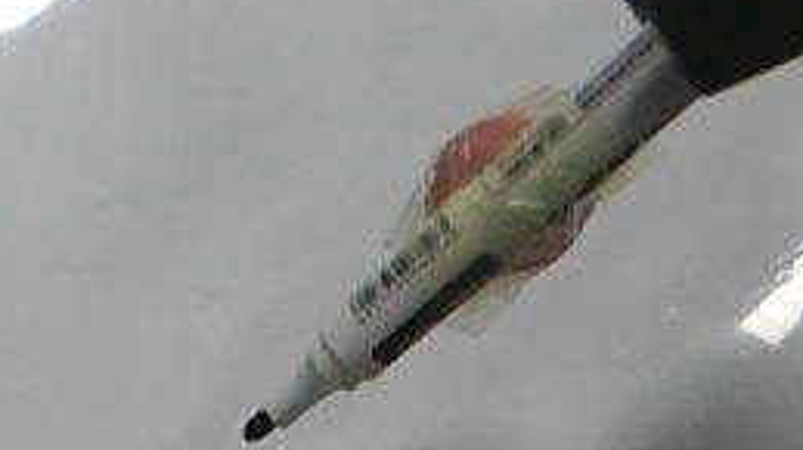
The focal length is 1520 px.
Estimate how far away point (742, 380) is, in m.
0.357
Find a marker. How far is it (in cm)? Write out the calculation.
Pixel: (510, 212)
Opposite edges: (310, 347), (688, 81)
Span in pixels = sqrt((688 - 310)^2 + (347 - 81)^2) = 462 px
Real span: about 7.8 cm
Distance = focal length * real span / span in pixels = 1520 * 7.8 / 462 = 25.7 cm
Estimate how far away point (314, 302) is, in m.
0.337
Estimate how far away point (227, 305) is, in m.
0.330
